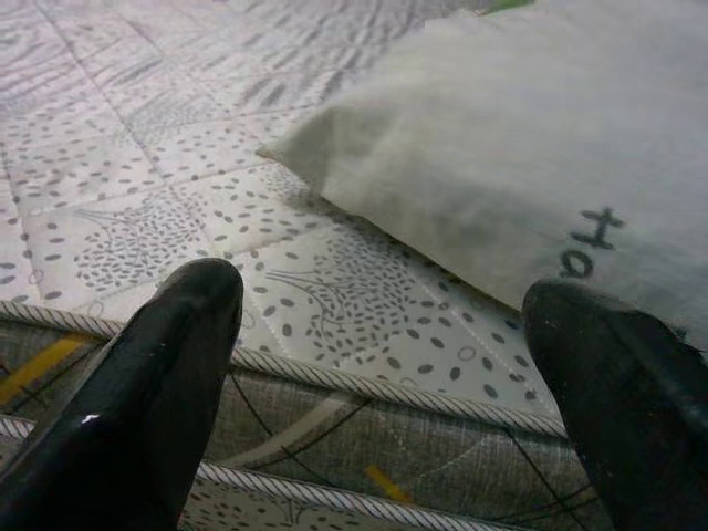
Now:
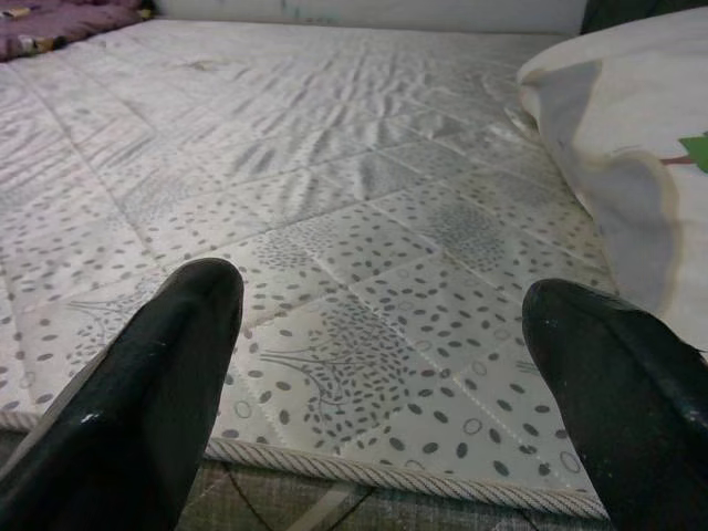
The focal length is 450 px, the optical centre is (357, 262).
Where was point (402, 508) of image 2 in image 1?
[394, 419]
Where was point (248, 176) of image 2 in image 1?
[257, 108]
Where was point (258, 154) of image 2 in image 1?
[268, 87]
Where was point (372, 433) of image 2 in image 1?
[371, 351]
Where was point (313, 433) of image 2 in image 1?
[314, 346]
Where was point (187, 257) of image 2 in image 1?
[194, 178]
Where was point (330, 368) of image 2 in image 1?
[333, 291]
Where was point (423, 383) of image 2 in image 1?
[422, 312]
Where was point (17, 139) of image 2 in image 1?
[17, 49]
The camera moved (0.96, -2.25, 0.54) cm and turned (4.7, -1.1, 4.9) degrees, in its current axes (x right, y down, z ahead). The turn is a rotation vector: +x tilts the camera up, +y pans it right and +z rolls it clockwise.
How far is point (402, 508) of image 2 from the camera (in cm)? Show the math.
Same point in image 1: (394, 419)
Lens distortion: small
Without the rotation = (394, 419) rotated by (-4.7, 1.1, -4.9) degrees = (419, 458)
Disparity in y = 458 - 508 = -50 px
Pixels from centre = 458 - 262 = 196 px
Depth = (focal length * move down - pixels from centre * move ahead) / disparity = (450 * (-2.25) - 196 * 0.54) / (-50) = (-1012.5 - 105.84) / (-50) = -1118.34 / (-50) = 22.4 cm
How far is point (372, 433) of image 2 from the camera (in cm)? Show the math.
Same point in image 1: (371, 351)
Lens distortion: small
Without the rotation = (371, 351) rotated by (-4.7, 1.1, -4.9) degrees = (389, 388)
Disparity in y = 388 - 433 = -45 px
Pixels from centre = 388 - 262 = 126 px
Depth = (focal length * move down - pixels from centre * move ahead) / disparity = (450 * (-2.25) - 126 * 0.54) / (-45) = (-1012.5 - 68.04) / (-45) = -1080.54 / (-45) = 24.0 cm
